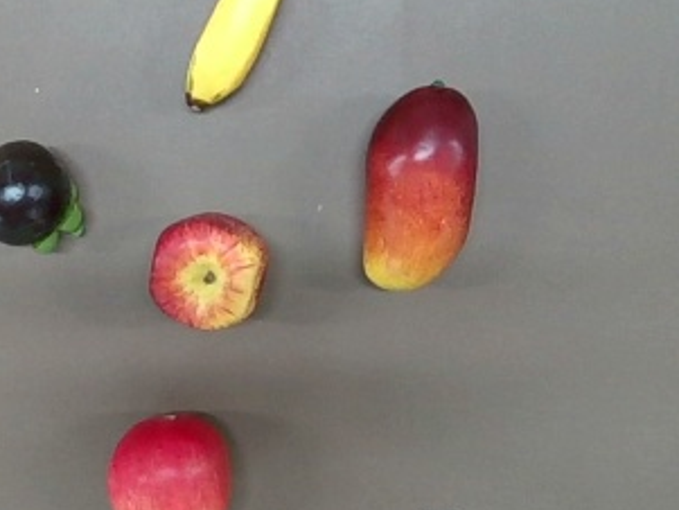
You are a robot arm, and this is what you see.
How wide must the gripper open to fit around the oval dark-red-and-yellow fruit located at (418, 190)?
6.1cm

how big is the oval dark-red-and-yellow fruit located at (418, 190) lengthwise
11.4cm

Measure the straight-line distance from the small dark purple fruit located at (23, 195) to the oval dark-red-and-yellow fruit located at (418, 190).
22.2cm

